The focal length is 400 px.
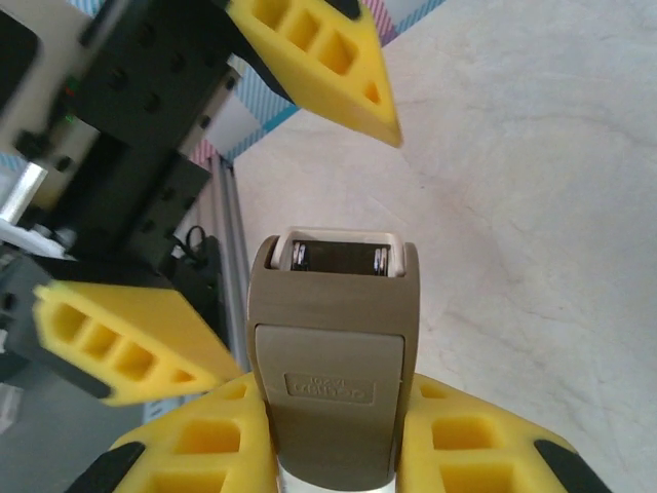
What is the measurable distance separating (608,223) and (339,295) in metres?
0.289

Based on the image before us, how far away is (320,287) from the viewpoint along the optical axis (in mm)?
64

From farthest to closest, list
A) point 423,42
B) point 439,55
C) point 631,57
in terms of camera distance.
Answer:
1. point 423,42
2. point 439,55
3. point 631,57

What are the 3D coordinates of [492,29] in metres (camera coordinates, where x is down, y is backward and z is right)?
(-0.254, -0.464, 0.196)

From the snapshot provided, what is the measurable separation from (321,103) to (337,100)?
0.053 feet

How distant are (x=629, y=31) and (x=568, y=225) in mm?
210

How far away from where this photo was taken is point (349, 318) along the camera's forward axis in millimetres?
63

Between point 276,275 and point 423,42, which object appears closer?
point 276,275

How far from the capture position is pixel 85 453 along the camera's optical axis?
438mm

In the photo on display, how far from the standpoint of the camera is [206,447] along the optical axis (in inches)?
2.61

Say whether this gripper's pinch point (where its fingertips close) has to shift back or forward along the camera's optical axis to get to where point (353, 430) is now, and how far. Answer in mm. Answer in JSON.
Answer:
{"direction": "back", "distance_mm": 19}

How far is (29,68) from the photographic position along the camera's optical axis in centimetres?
11.6

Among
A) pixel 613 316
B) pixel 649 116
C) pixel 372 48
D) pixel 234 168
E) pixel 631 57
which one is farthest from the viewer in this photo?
pixel 234 168

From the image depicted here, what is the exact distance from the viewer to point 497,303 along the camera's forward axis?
288 millimetres

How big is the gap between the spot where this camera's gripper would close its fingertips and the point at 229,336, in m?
0.343

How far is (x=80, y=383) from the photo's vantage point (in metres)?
0.122

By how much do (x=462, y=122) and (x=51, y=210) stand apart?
1.221ft

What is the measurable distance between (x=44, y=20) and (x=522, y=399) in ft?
0.948

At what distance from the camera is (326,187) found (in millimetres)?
471

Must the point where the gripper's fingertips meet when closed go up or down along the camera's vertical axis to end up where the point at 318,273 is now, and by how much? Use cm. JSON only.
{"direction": "up", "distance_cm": 3.1}

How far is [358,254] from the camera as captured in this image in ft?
0.244

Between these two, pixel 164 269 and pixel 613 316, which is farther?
pixel 164 269

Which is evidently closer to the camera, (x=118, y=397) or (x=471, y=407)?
(x=471, y=407)

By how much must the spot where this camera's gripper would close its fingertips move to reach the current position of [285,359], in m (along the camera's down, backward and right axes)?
(-0.016, 0.025, -0.008)

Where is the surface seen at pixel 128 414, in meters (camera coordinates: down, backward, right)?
(0.181, -0.436, -0.212)

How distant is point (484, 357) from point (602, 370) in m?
0.067

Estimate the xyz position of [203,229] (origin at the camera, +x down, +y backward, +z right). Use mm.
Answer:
(-25, -557, -166)
